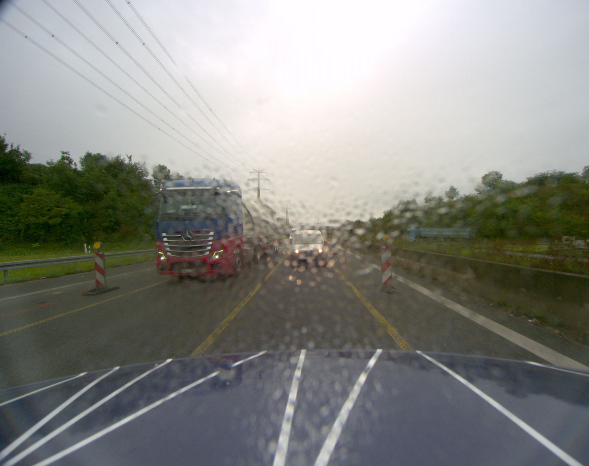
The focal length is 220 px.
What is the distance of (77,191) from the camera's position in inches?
1292

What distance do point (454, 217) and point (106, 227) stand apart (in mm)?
69111

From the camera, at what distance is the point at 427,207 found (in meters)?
77.3

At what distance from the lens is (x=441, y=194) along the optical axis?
76323 millimetres

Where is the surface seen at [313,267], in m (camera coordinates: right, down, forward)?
(1.01, 1.76, 11.44)

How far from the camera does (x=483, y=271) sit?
4933 mm

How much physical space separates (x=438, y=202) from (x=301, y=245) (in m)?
83.0

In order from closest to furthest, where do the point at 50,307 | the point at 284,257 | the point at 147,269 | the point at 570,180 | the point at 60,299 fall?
1. the point at 50,307
2. the point at 60,299
3. the point at 147,269
4. the point at 284,257
5. the point at 570,180

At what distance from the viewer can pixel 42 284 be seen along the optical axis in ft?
29.8

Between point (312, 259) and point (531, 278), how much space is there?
7377 millimetres

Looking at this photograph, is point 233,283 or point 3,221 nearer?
point 233,283

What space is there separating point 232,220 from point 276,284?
2.87m

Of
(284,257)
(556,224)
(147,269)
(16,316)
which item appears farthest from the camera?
(556,224)

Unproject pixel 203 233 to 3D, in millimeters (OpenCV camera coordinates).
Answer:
(-2951, 16, 7472)

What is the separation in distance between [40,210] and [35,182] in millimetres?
11118

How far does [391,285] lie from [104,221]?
38427 mm

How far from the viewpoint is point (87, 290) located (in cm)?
778

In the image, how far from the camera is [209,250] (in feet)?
24.6

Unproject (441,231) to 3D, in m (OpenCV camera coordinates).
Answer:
(32.14, -0.30, 47.43)

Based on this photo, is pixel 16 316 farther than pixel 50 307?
No

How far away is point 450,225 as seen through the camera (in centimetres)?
5444

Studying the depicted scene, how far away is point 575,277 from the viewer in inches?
136

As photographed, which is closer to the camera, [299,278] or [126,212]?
[299,278]
